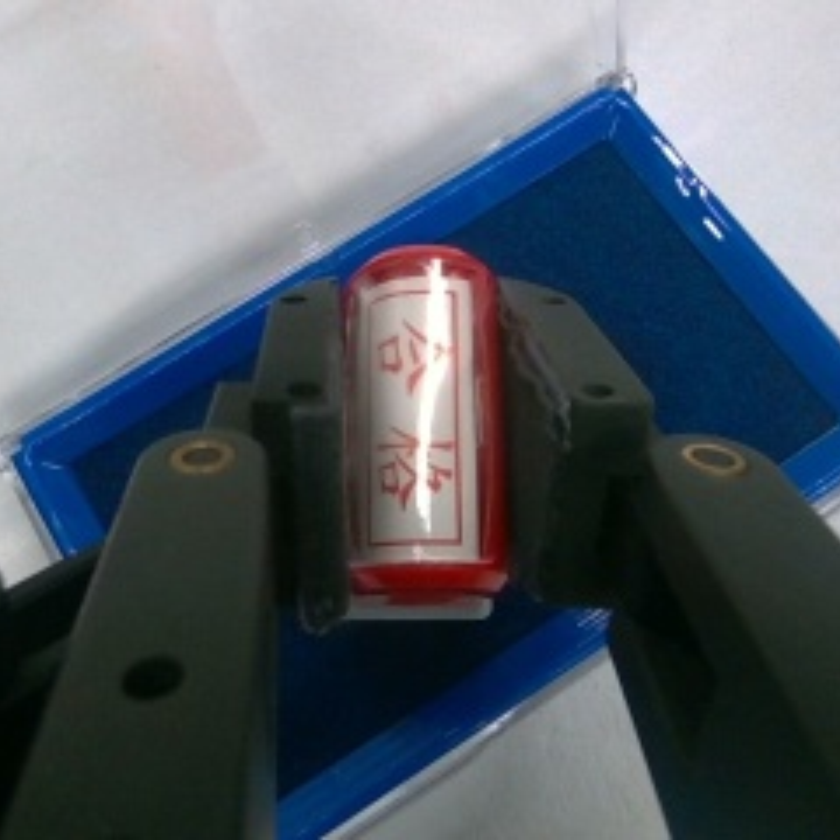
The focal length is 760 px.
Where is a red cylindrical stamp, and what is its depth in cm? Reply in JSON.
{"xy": [428, 516], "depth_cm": 9.8}
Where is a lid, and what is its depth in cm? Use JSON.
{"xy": [15, 176], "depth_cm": 16.7}
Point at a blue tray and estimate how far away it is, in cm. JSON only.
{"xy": [582, 211], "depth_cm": 14.1}
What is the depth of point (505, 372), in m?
0.105
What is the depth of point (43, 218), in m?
0.164
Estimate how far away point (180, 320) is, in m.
0.157
